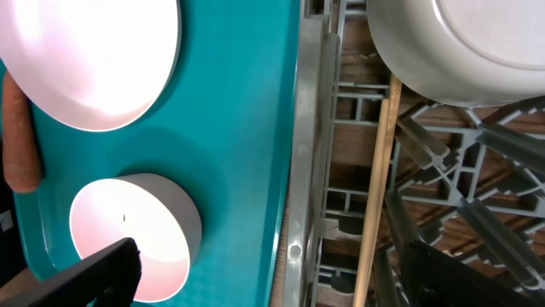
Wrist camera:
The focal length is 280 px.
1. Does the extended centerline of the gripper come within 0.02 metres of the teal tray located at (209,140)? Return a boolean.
False
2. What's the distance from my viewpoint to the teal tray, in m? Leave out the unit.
0.244
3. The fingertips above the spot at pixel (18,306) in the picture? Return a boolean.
True
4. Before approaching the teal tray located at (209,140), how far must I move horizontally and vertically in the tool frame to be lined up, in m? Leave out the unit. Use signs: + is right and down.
[-0.055, 0.020]
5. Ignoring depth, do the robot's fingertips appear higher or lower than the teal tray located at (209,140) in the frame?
Lower
